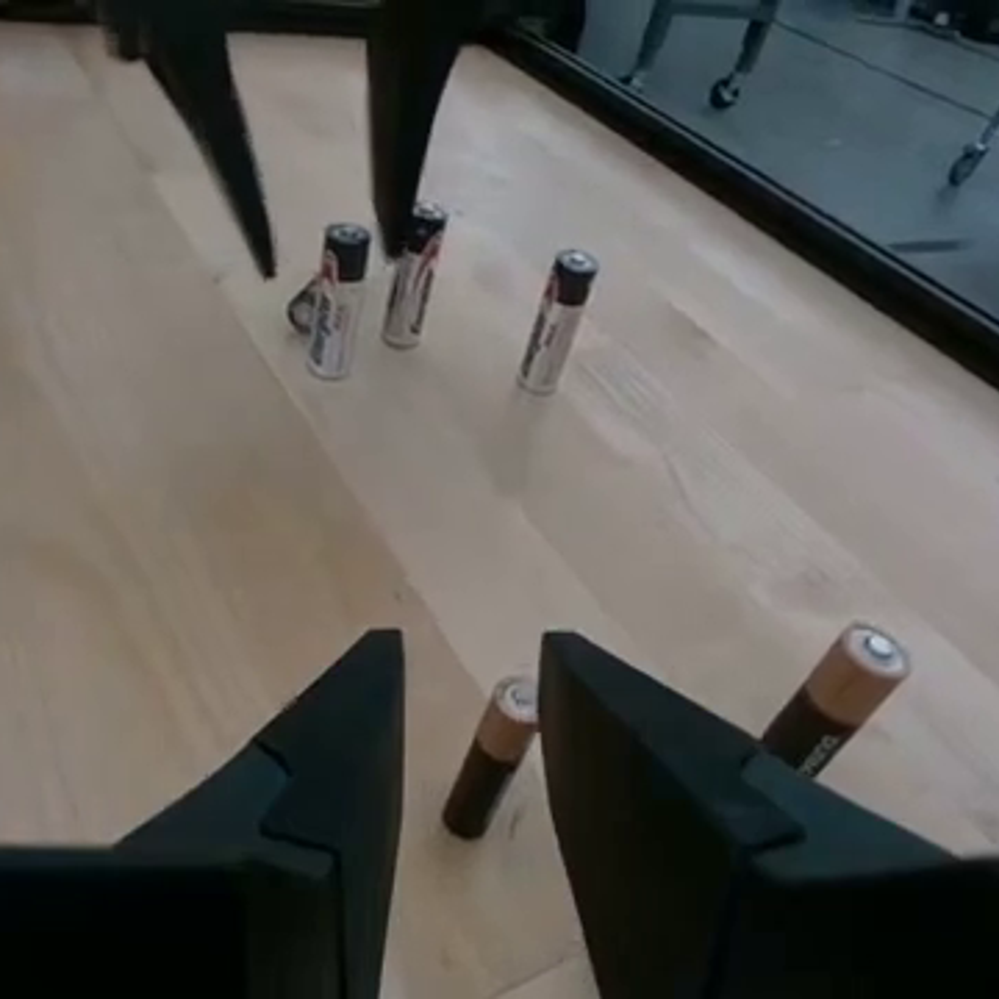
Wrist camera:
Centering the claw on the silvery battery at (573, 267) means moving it four centimetres right and three centimetres up.
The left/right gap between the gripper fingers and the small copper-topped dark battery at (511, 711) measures one centimetre right.
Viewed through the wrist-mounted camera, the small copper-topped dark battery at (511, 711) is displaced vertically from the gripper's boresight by three centimetres down.
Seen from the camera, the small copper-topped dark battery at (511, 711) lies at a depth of fifteen centimetres.
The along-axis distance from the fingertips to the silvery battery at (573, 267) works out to nineteen centimetres.
